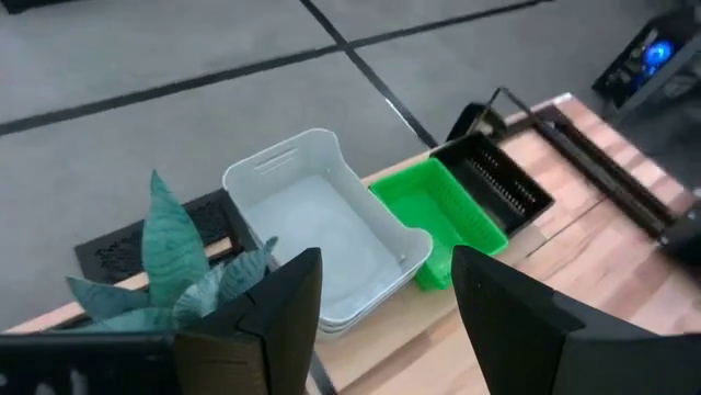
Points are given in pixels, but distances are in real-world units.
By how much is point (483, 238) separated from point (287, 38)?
2.139 metres

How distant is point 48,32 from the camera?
1.876 metres

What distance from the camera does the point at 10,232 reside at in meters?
1.267

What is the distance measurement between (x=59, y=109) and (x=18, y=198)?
1.639 feet

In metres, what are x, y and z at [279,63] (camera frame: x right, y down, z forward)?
(-0.434, -0.807, 2.068)

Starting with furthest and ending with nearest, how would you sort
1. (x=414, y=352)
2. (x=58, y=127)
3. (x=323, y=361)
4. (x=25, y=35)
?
(x=25, y=35) → (x=58, y=127) → (x=414, y=352) → (x=323, y=361)

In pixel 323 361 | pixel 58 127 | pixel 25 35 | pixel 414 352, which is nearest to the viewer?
pixel 323 361

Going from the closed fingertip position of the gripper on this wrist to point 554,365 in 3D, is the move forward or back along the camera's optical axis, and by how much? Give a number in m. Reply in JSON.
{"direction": "back", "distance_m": 0.050}

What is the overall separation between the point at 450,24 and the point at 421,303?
8.914ft

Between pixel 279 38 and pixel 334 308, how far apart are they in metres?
2.189

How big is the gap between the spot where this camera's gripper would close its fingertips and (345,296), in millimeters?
297

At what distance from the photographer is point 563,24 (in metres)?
2.969

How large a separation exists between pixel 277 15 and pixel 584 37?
8.105ft

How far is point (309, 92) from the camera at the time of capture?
197.5cm

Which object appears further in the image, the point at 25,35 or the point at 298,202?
the point at 25,35

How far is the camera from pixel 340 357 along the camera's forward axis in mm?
408

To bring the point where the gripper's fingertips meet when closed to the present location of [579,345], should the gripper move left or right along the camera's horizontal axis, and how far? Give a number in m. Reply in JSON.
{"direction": "right", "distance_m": 0.024}

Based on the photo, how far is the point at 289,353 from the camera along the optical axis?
73mm

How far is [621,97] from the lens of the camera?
2.357m

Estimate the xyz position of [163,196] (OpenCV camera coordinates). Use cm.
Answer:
(-15.6, -0.4, 28.9)

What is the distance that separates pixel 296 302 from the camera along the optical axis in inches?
2.96

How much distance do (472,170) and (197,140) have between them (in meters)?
1.432

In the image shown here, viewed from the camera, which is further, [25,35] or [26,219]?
[25,35]

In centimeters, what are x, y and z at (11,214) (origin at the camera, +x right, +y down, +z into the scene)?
(-127.1, 4.9, 130.3)

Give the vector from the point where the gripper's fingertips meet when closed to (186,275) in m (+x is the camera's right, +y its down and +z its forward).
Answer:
(-0.158, 0.047, 0.203)

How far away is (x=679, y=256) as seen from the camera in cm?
61.8
